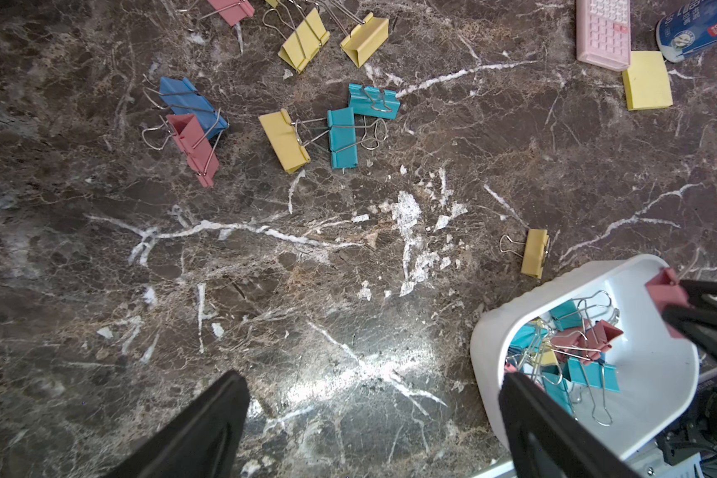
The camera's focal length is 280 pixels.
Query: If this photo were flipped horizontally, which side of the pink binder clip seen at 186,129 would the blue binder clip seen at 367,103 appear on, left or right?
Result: Left.
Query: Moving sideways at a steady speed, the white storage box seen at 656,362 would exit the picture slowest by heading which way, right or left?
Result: Left.
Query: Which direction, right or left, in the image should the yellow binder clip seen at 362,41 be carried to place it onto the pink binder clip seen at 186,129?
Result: Left.
